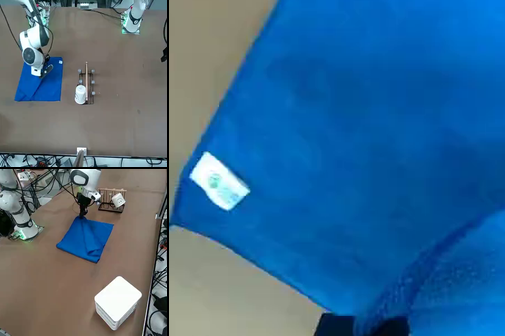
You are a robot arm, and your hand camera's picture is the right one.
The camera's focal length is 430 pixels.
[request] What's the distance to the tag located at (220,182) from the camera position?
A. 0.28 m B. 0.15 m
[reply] A
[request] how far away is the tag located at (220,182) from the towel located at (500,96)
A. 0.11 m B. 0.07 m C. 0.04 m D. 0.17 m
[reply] D
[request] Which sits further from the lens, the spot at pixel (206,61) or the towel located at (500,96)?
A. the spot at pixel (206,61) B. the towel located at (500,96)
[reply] A
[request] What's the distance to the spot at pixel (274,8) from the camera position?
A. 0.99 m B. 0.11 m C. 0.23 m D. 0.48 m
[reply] C
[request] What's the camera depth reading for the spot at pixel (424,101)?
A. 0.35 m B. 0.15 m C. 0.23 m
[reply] C
